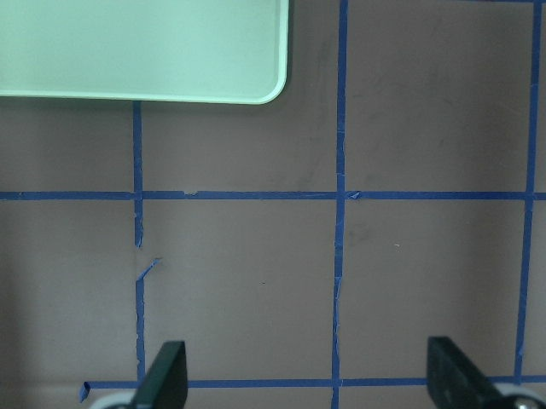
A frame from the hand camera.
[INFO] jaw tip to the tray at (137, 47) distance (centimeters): 42.0
